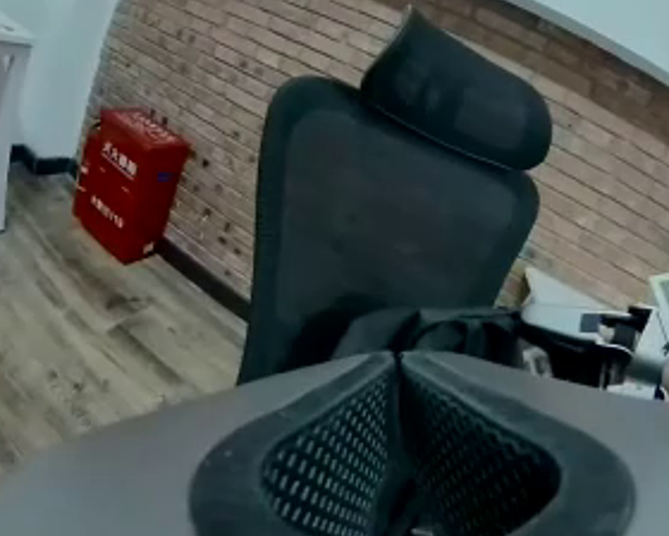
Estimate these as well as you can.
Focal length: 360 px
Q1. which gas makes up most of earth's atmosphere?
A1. nitrogen

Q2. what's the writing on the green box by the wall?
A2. the box is red, with white chinese characters

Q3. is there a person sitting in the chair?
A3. no, nobody is sitting in it.

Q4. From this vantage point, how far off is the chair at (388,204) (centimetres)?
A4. 49 cm

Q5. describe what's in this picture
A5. a black mesh office chair with a headrest stands in front of a brick-patterned wall, with a red box on the wood-look floor to the left and the dark gripper at the bottom.

